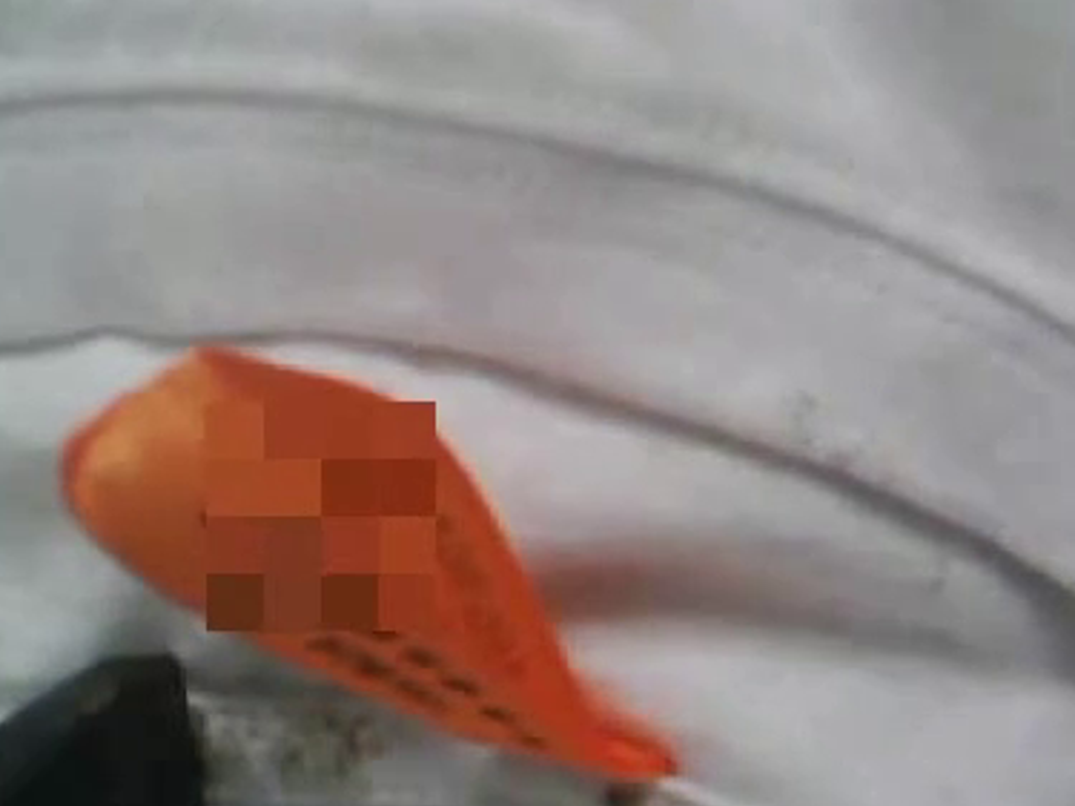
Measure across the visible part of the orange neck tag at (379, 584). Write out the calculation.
Real size ~ 2.0 cm
Edge pixels: (339, 682), (442, 436)
Size in pixels = sqrt((442 - 339)**2 + (682 - 436)**2) = 267 px
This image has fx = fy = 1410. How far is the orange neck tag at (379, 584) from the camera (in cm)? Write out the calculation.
Depth = focal length * real size / size in pixels = 1410 * 2.0 / 267 = 10.6 cm
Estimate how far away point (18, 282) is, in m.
0.11
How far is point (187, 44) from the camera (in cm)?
10.3
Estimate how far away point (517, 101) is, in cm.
10.4
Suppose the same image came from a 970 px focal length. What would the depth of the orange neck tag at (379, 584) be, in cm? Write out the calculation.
Depth = focal length * real size / size in pixels = 970 * 2.0 / 267 = 7.3 cm
